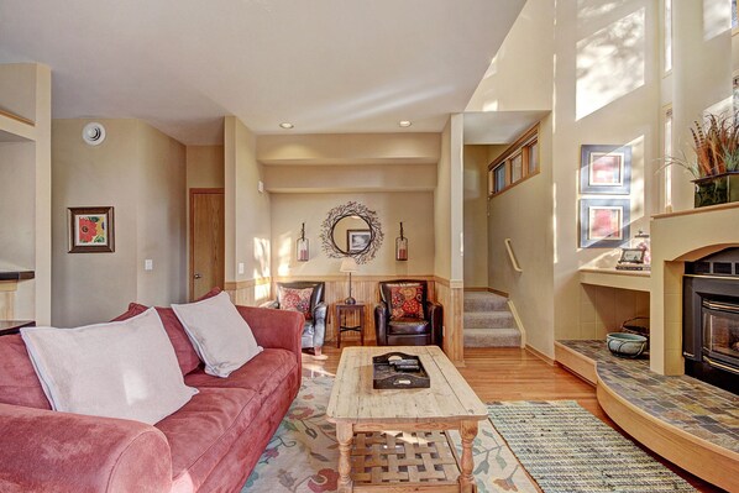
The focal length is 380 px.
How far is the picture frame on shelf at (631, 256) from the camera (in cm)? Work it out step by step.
Edges: (620, 255), (644, 256)
Physical span ≈ 23.6 cm
Span in the image = √((644 − 620)² + (256 − 255)²) = 24 px
Distance from the camera = focal length × physical span / span in the image = 380 × 23.6 / 24 = 373.7 cm
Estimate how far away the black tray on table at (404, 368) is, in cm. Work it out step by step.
Edges: (372, 377), (428, 376)
Physical span ≈ 33.7 cm
Span in the image = √((428 − 372)² + (377 − 376)²) = 56 px
Distance from the camera = focal length × physical span / span in the image = 380 × 33.7 / 56 = 228.7 cm
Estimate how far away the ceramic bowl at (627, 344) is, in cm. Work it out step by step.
Edges: (606, 341), (646, 348)
Physical span ≈ 36.9 cm
Span in the image = √((646 − 606)² + (348 − 341)²) = 41 px
Distance from the camera = focal length × physical span / span in the image = 380 × 36.9 / 41 = 342.0 cm
